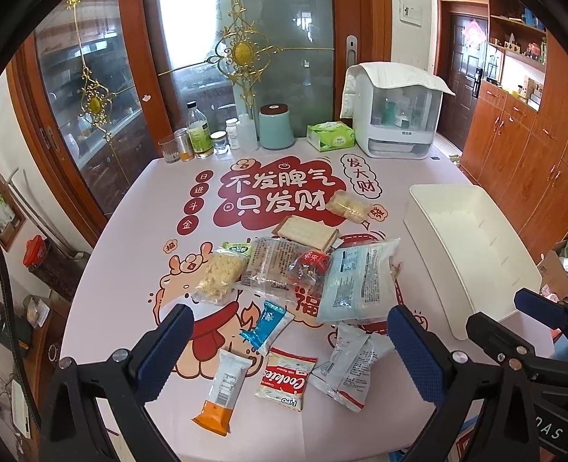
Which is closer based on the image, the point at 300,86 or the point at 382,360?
the point at 382,360

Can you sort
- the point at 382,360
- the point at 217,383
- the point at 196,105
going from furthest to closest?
1. the point at 196,105
2. the point at 382,360
3. the point at 217,383

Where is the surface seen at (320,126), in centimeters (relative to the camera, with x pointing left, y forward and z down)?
(-10.9, 64.6, -31.7)

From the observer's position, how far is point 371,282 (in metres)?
0.29

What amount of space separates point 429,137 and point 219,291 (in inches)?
26.91

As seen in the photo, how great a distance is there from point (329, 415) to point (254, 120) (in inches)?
29.11

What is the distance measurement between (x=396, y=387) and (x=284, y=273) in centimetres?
24.1

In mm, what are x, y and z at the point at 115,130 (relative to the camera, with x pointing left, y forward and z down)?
(685, 695, -419)

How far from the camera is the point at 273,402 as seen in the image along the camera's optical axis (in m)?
0.24

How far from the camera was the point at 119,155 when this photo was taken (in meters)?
1.27

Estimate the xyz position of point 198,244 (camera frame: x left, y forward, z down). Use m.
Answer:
(0.173, 0.446, 0.027)

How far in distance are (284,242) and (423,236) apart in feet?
0.83

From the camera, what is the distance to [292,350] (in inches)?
11.69

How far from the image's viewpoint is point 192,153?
696 mm

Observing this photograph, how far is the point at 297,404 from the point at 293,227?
0.30m

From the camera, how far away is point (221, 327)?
32.6 cm

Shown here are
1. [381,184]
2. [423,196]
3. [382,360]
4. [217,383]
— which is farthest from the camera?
[381,184]

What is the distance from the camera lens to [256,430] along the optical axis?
21.7cm

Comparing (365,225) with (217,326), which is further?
(365,225)

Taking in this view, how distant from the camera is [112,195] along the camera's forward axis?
123.8 centimetres

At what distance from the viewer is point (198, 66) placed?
557mm

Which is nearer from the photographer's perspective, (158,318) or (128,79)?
(158,318)

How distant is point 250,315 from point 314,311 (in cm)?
9.8
